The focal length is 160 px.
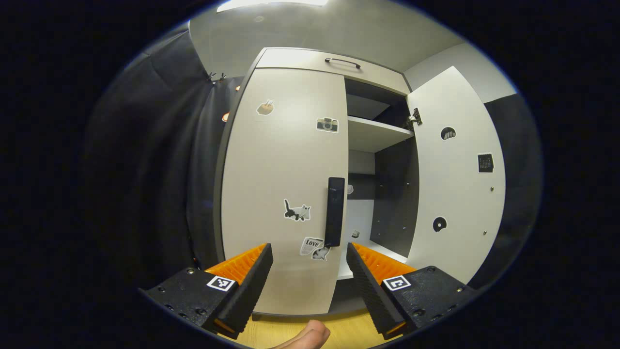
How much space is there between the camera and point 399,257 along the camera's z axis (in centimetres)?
37.5

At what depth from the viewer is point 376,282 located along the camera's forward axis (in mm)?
69

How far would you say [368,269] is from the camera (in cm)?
8.7

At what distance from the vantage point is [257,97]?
0.294 m

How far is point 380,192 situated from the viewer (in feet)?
1.907

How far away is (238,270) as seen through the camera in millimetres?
85

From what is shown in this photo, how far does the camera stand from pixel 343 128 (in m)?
0.315

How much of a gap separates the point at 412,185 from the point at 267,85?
0.499 meters

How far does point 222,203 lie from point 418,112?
0.556 m

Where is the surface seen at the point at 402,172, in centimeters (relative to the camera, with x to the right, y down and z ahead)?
(30.3, -1.4, 44.4)

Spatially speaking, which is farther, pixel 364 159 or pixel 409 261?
pixel 364 159

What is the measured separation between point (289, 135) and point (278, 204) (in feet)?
0.505

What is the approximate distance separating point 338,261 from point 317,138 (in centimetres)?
30.5

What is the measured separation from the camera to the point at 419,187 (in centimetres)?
35.2

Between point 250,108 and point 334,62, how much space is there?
0.306 m

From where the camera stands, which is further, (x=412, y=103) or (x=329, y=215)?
(x=412, y=103)

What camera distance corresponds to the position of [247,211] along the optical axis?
0.884 ft

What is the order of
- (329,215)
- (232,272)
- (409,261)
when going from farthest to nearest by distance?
(409,261), (329,215), (232,272)

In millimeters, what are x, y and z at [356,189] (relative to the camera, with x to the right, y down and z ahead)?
(195, 62, 626)

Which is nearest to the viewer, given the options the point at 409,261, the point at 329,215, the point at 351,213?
the point at 329,215

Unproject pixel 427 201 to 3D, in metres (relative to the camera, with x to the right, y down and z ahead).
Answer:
(0.303, 0.072, 0.308)

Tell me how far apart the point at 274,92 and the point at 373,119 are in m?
0.500
